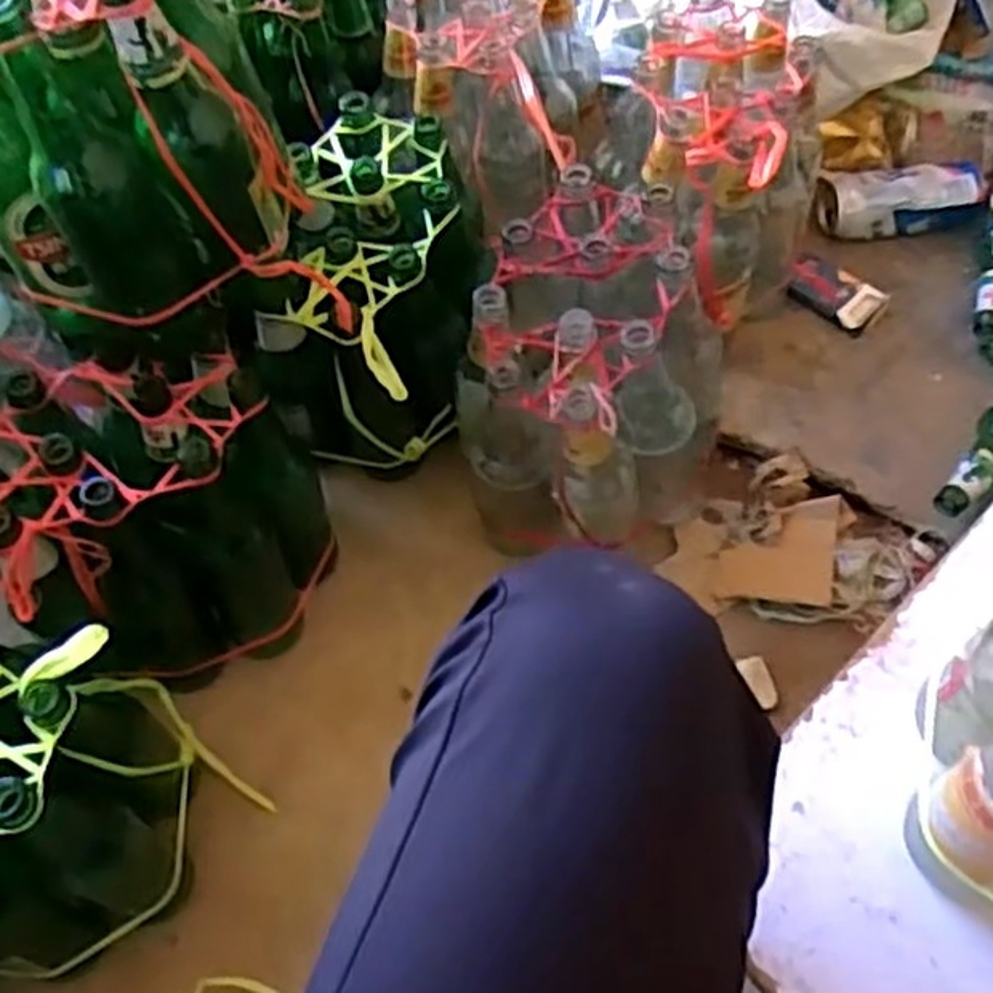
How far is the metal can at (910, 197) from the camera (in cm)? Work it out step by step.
Opposite edges: (815, 208), (985, 196)
Real span ≈ 18.5 cm
Span in pixels = √((985 − 815)² + (208 − 196)²) = 170 px
Focal length ≈ 1030 px
Depth = focal length × real span / span in pixels = 1030 × 18.5 / 170 = 112.1 cm
